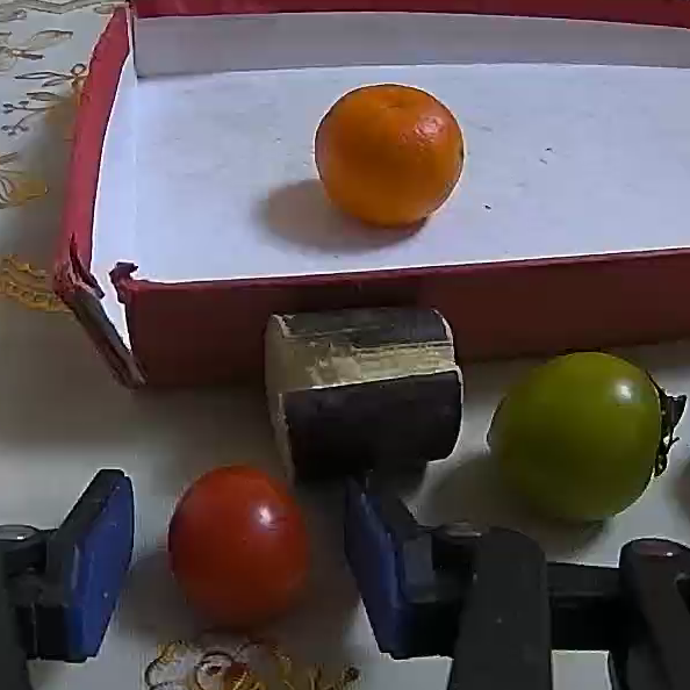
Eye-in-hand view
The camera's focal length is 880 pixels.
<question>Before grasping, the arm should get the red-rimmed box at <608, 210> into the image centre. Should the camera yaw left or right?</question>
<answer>right</answer>
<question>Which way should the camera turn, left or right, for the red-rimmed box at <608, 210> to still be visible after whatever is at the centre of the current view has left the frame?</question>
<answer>right</answer>
